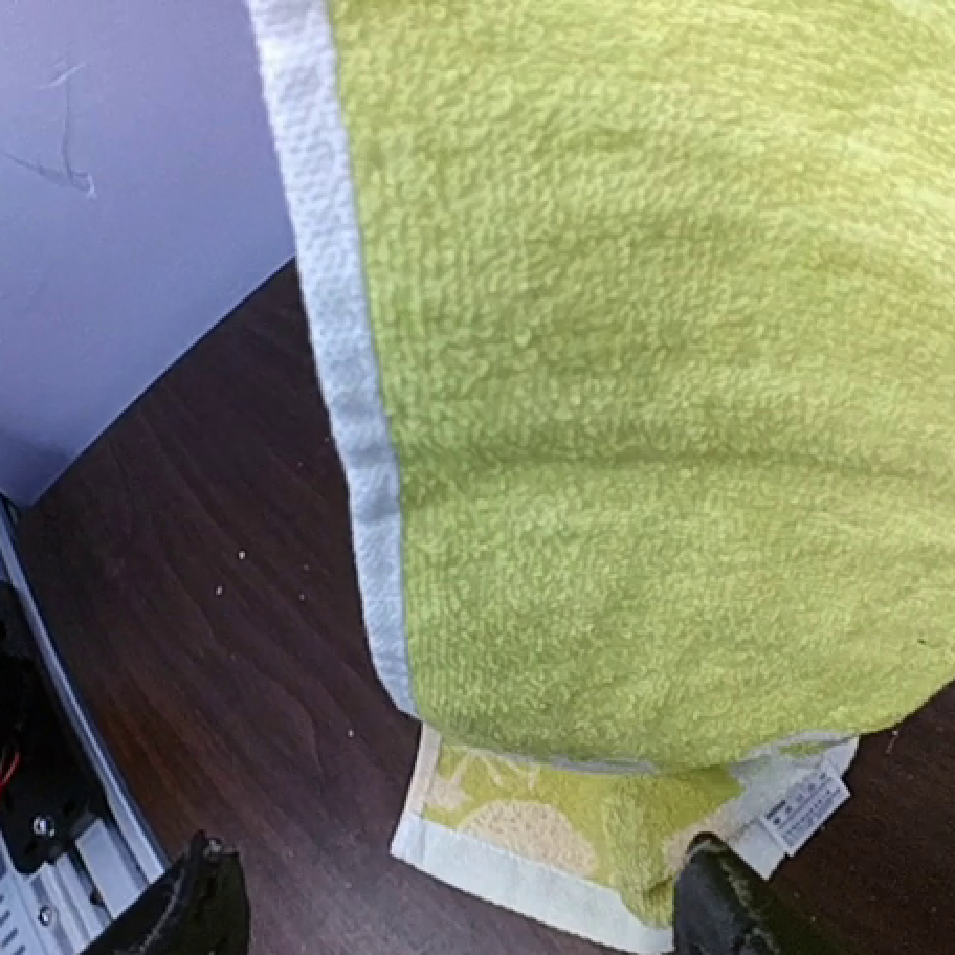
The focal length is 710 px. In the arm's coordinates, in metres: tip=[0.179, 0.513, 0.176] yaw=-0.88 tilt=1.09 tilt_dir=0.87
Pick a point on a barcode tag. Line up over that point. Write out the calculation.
Barcode tag: at (813, 801)
Going straight down, the gripper lands at: (611, 918)
Error right in the image ~ 0.075 m
Error up in the image ~ 0.029 m
Image right, in the arm's axes = (cos(yaw), sin(yaw)) = (cos(-0.88), sin(-0.88)) = (0.637, -0.771)
Image up, in the arm's axes = (-sin(yaw), cos(yaw)) = (0.771, 0.637)
Move = error right * image right + error up * image up = 0.075 * (0.637, -0.771) + 0.029 * (0.771, 0.637) = (0.070, -0.039) m
New position = tip + move = (0.179, 0.513) + (0.070, -0.039) = (0.249, 0.474) m
Length of the move = sqrt(0.070**2 + (-0.039)**2) = 0.080 m
Lined up before the move (within 0.02 m)? 0.080 >= 0.02, so no
